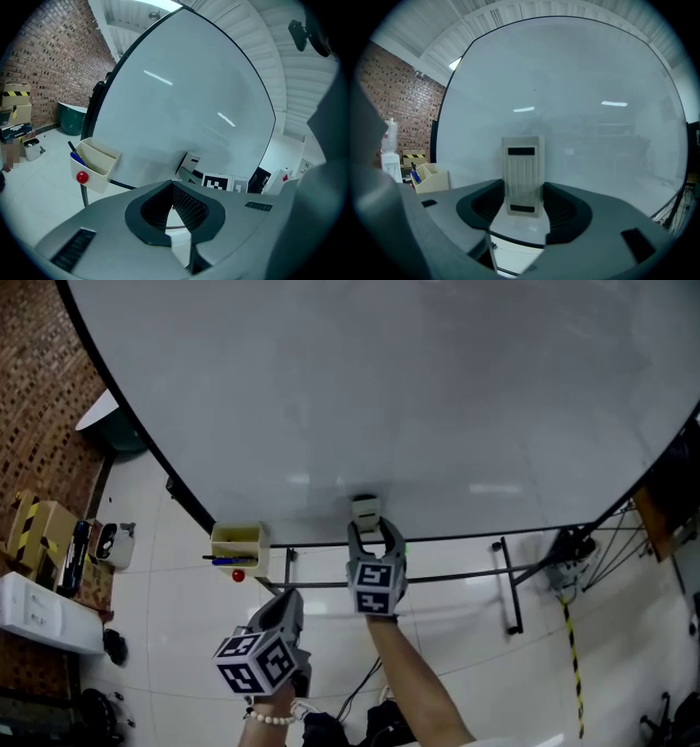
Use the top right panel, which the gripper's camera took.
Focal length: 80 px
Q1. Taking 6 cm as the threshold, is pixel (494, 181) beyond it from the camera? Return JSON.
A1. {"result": true}

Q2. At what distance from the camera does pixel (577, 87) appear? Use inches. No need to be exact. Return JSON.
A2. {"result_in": 4}

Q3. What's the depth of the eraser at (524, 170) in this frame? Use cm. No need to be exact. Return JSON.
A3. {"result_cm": 9}

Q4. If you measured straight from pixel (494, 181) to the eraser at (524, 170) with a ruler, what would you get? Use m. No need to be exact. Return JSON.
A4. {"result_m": 0.04}

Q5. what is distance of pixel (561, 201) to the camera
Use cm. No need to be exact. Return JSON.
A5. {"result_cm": 6}

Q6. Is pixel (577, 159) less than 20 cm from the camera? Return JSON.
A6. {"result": true}

